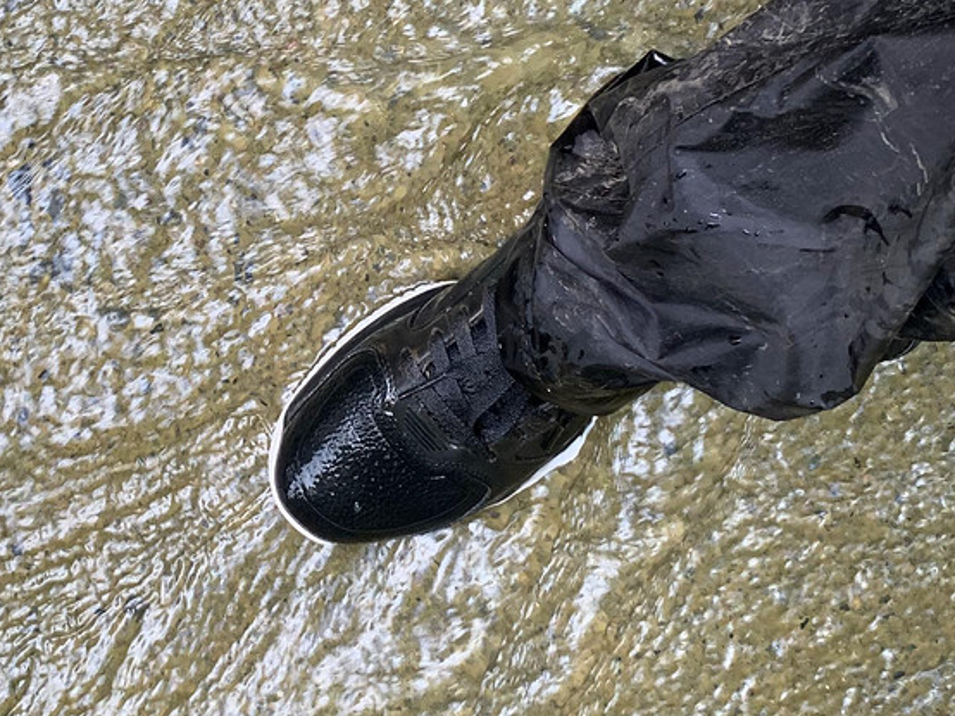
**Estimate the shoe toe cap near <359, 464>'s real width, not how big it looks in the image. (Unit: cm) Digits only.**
9.1

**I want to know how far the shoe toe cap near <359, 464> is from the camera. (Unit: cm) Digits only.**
90.0

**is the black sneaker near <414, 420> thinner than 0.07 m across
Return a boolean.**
false

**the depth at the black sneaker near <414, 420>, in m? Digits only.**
0.884

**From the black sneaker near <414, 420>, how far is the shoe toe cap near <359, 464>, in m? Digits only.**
0.037

